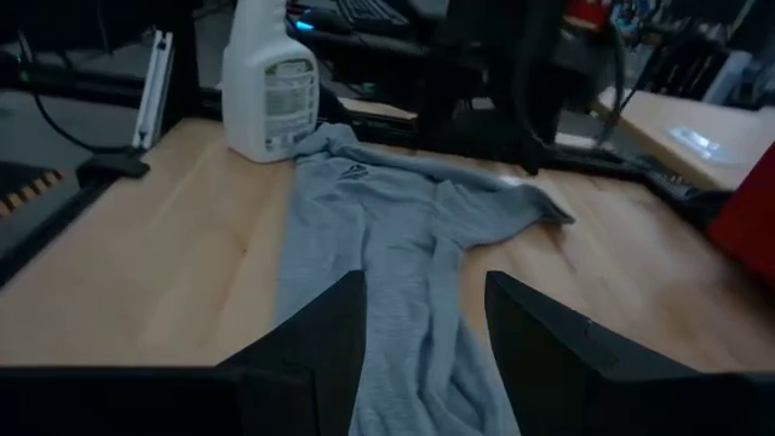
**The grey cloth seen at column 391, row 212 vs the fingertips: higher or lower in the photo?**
Higher

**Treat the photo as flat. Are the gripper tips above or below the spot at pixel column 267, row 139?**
Below

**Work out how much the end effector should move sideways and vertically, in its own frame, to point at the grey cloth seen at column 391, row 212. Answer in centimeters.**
0.8 centimeters to the left, 8.5 centimeters down

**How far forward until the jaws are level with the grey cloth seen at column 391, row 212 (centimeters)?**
Approximately 30.1 centimeters

